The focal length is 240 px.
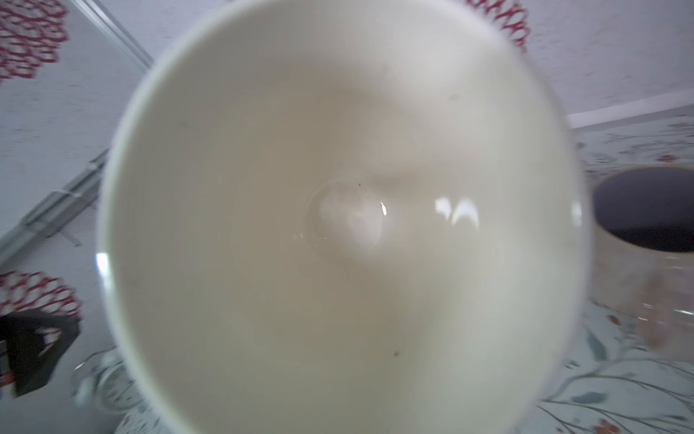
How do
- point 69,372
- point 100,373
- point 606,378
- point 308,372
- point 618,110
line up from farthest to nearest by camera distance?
point 69,372 → point 100,373 → point 618,110 → point 606,378 → point 308,372

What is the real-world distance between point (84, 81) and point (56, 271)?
1.379 ft

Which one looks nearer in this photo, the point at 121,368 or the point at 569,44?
the point at 569,44

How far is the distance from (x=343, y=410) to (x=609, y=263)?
28.5 centimetres

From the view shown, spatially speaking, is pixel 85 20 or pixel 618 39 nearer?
pixel 618 39

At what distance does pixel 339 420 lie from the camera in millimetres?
63

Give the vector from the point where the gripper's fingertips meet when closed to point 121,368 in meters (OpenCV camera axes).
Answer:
(-0.461, 0.250, 0.405)

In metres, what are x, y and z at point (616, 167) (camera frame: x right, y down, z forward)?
(0.384, -0.058, 0.340)

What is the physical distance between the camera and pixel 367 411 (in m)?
0.060

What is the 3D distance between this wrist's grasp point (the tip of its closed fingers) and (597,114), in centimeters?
56.9

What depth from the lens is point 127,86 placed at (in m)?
0.647

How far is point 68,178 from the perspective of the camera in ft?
1.817

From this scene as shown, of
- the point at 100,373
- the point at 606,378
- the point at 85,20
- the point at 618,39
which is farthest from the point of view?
the point at 85,20

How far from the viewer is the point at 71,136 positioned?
0.562 m

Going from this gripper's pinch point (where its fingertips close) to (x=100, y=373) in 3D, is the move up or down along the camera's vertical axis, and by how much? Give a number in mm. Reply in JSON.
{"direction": "down", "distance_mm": 251}

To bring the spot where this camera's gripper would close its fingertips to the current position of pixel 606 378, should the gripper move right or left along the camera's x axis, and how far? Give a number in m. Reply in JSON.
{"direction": "right", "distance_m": 0.251}

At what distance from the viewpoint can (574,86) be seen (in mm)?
401

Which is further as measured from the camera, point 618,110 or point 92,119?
point 92,119

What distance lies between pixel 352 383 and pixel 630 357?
0.327 metres

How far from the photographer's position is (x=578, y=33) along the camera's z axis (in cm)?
35.5

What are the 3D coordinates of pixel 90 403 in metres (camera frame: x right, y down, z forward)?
(-0.499, 0.350, 0.477)

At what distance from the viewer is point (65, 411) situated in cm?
53.6

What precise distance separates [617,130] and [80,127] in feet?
3.507

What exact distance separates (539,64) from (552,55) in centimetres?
1.8

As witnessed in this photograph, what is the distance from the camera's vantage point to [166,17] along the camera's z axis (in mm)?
556

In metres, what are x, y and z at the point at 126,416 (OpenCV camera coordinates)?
(-0.501, 0.436, 0.557)
